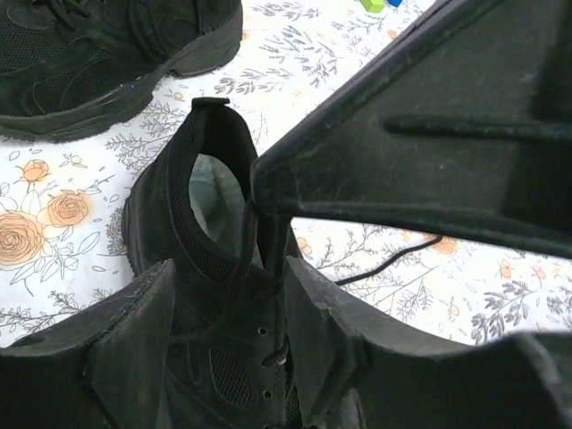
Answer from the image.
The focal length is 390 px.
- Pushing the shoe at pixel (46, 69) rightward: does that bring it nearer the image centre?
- yes
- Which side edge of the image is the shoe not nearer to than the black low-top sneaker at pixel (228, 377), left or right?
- right
